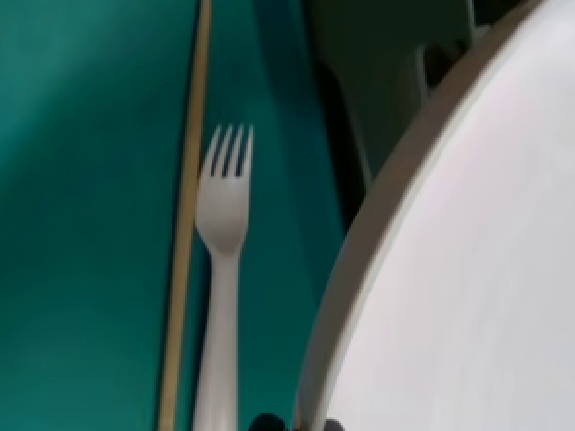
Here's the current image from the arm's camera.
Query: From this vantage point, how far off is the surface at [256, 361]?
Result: 29.9 centimeters
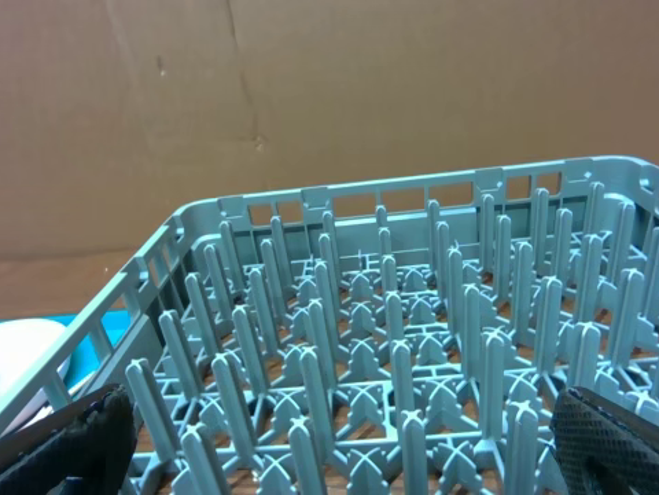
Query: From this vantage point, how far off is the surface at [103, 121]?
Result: 59.0 centimeters
